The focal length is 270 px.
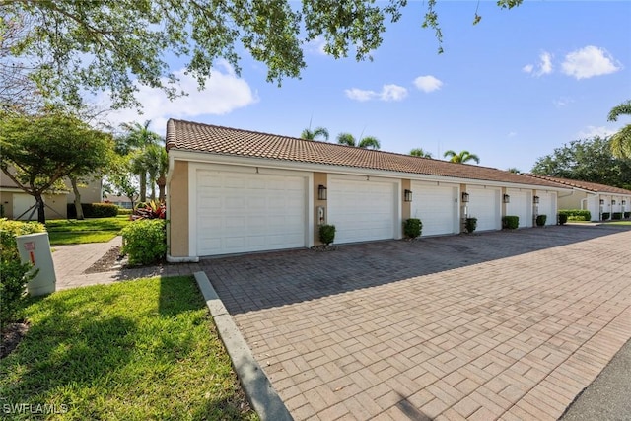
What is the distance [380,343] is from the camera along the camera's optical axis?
3342 millimetres

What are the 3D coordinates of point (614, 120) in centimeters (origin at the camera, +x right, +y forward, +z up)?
(1866, 1666, 559)

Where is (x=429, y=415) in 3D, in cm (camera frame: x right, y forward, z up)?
(94, 221, -170)

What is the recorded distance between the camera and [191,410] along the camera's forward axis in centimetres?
225

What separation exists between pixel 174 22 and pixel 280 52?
3.33 m

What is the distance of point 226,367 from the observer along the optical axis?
282 cm

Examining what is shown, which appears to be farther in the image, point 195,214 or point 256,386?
point 195,214

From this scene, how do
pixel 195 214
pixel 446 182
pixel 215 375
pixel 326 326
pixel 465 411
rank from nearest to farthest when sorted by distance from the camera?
pixel 465 411
pixel 215 375
pixel 326 326
pixel 195 214
pixel 446 182

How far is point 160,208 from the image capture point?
9695mm

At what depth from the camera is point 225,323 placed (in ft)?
12.0

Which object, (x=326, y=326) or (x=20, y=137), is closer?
(x=326, y=326)

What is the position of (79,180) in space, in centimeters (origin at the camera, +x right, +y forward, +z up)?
(-2123, 2402, 266)

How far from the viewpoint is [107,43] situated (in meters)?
7.24

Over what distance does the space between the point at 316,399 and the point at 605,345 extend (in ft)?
12.4

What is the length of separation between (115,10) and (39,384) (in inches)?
320

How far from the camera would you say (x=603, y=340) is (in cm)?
349

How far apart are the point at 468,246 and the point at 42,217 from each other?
2730cm

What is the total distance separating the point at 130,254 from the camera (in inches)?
274

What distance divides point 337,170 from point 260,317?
650cm

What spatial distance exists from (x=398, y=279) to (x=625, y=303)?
3.87 meters

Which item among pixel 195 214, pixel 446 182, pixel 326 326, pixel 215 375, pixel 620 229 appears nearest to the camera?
pixel 215 375

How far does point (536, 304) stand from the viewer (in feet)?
15.3

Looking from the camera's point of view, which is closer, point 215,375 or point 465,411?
point 465,411
